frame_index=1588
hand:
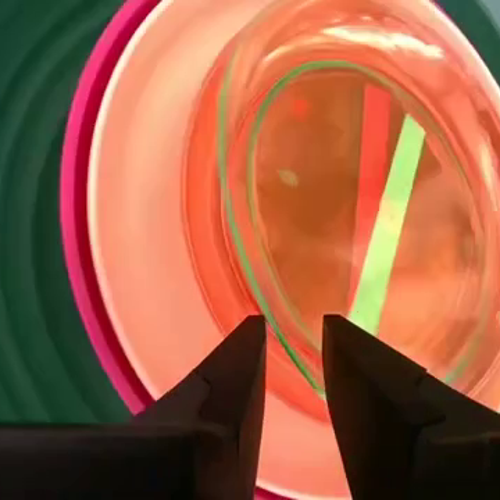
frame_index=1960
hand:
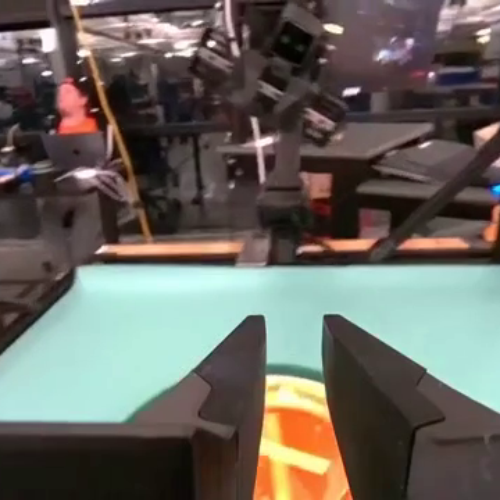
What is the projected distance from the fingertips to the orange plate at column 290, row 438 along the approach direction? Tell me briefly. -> Approx. 209 mm.
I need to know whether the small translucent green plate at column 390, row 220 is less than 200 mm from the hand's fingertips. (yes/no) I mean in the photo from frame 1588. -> Yes.
